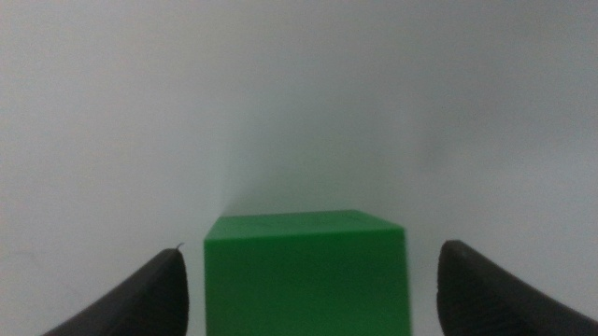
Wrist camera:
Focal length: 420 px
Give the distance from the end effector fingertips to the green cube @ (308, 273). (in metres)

0.008

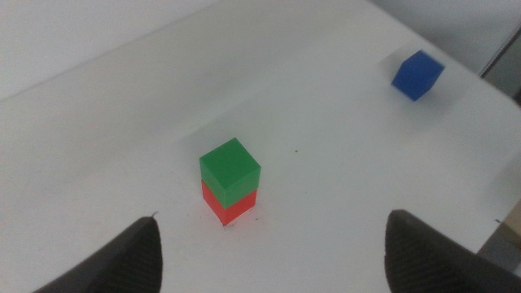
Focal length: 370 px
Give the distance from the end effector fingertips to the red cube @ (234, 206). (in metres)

0.331

